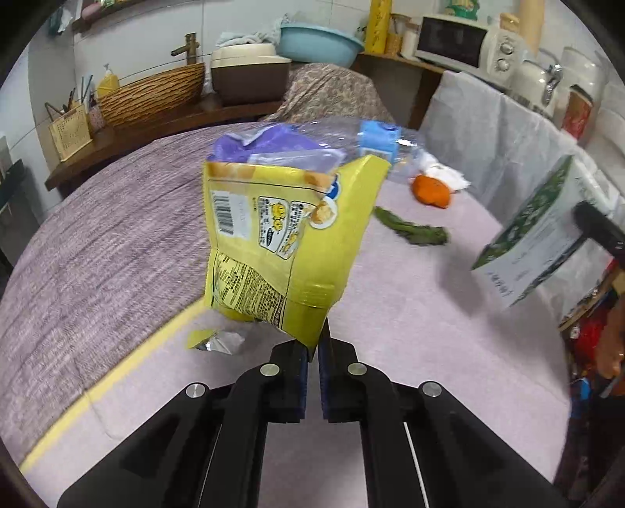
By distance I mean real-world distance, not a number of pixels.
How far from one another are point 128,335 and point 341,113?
2.669 ft

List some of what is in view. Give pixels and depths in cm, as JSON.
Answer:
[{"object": "yellow snack bag", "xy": [281, 238], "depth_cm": 10.3}, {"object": "green vegetable scrap", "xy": [414, 229], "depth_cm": 22.8}, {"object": "round table", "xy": [410, 352], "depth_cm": 15.9}]

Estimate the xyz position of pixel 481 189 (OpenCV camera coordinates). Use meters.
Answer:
(0.501, -0.216, 0.563)

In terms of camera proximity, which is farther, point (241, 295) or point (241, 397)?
point (241, 295)

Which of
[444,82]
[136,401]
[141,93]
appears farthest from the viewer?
[444,82]

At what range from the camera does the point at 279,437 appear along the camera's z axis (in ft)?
0.378

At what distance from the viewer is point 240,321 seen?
15.5 cm

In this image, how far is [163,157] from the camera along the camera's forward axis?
1.020 feet

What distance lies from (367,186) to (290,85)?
2.325ft

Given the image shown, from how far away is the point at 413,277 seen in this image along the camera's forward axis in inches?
8.03

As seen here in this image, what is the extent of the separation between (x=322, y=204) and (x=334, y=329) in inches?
4.08

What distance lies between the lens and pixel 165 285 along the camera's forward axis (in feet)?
0.564

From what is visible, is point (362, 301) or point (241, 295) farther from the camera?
point (362, 301)

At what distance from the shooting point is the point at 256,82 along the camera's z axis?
19.57 inches

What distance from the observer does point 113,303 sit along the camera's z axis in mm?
152

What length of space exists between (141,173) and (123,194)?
52 mm

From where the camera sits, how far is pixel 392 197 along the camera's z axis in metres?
0.282

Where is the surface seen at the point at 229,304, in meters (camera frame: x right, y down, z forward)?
(-0.049, 0.025, 0.132)
